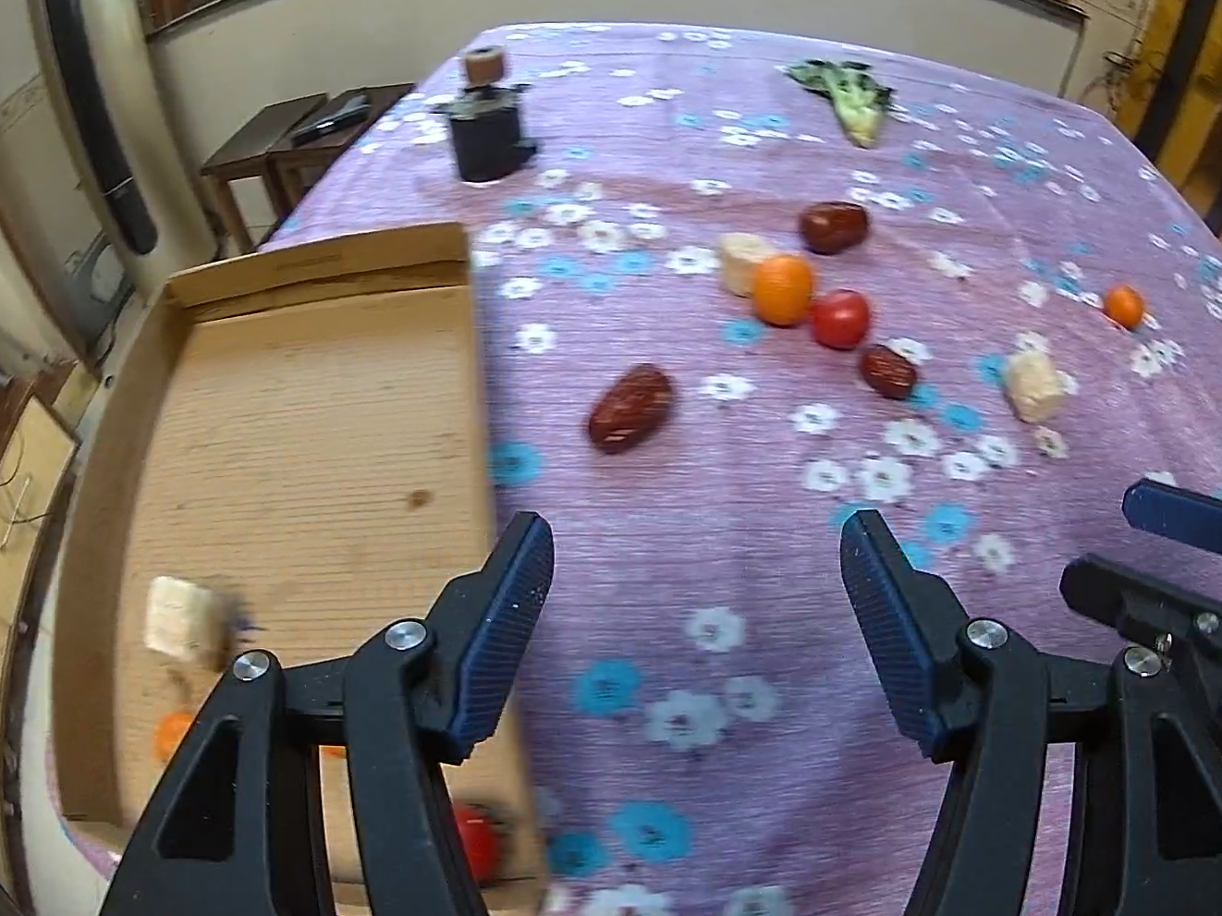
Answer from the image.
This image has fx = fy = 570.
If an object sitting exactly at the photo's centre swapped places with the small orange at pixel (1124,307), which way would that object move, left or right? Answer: Right
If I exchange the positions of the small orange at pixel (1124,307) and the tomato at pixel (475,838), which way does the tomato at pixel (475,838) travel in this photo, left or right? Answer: Right
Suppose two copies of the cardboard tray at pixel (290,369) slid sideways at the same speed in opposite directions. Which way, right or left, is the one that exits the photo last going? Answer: Right
